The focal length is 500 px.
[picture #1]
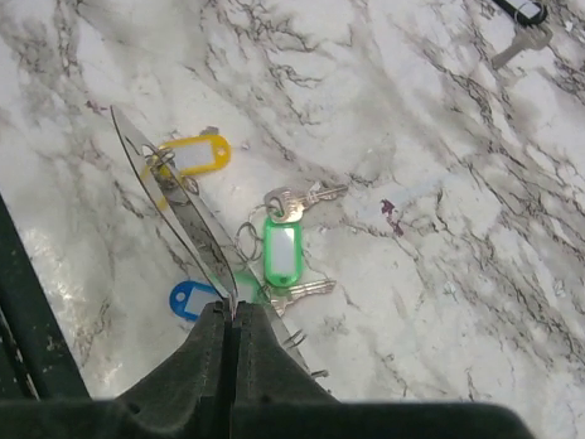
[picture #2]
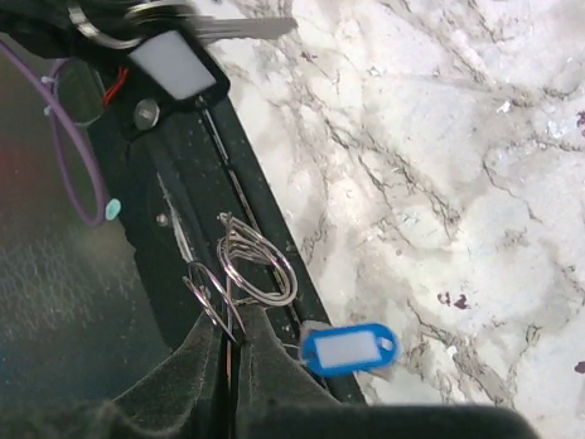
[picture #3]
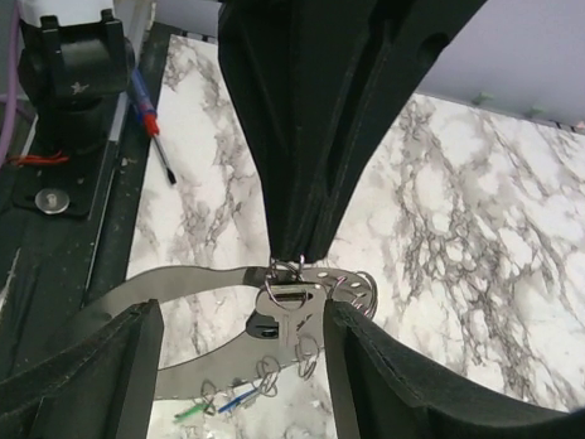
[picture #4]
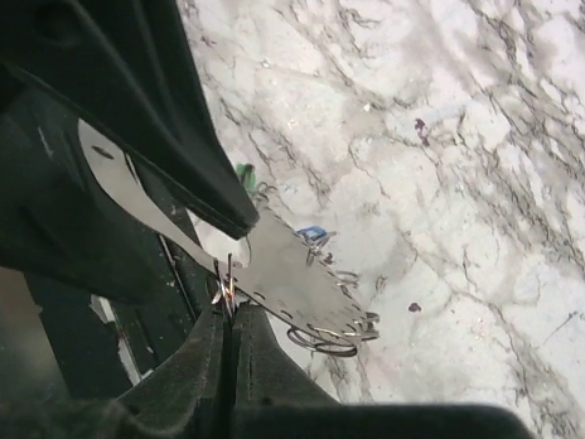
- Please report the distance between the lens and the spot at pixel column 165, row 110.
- 12.6 centimeters.
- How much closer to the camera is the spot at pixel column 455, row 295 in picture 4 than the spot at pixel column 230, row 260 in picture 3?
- 7.8 centimeters.
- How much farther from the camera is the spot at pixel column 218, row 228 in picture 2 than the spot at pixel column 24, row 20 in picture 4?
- 34.1 centimeters.
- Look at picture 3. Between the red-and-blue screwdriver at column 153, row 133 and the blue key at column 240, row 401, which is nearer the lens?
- The blue key.
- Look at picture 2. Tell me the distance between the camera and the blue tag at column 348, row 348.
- 35.4 centimeters.
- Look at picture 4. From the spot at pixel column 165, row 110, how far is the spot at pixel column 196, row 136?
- 1.5 centimeters.
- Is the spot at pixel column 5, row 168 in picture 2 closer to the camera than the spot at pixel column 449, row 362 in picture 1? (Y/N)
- N.
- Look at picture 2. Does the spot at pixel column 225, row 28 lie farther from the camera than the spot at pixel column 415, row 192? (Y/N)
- Y.
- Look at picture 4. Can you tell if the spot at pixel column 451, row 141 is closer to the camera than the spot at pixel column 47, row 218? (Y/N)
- N.
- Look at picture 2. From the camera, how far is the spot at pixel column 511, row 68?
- 33.8 centimeters.
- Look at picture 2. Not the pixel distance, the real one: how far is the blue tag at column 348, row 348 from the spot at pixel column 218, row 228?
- 15.4 centimeters.
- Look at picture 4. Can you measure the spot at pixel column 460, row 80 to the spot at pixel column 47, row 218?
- 37.9 centimeters.
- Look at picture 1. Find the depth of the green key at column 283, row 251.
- 29.9 centimeters.
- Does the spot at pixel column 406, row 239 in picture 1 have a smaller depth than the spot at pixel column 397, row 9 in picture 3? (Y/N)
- N.
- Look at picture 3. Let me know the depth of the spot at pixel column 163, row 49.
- 65.3 centimeters.
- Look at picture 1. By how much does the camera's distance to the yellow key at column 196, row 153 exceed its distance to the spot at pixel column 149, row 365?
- 4.2 centimeters.
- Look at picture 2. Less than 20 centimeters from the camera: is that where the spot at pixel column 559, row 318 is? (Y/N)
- N.
